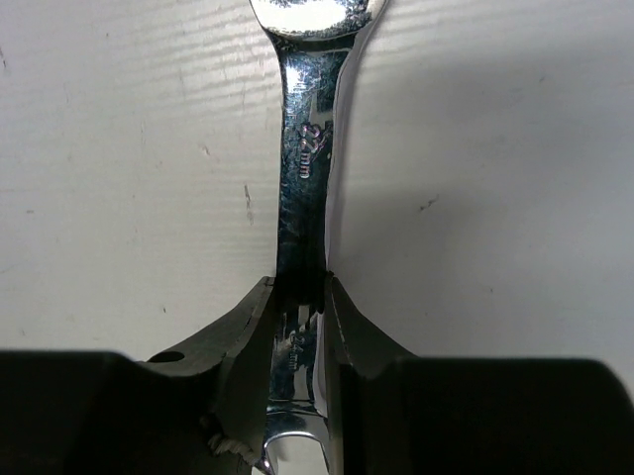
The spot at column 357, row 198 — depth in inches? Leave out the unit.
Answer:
5.4
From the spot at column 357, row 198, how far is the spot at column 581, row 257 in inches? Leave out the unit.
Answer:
3.1
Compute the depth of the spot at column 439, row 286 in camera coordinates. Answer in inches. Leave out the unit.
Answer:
5.7
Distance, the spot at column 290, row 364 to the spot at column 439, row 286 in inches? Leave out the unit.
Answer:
2.5
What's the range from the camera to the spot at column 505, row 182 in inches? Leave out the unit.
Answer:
5.0
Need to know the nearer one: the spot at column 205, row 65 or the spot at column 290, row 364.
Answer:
spot at column 205, row 65
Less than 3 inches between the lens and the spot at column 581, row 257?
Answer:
no
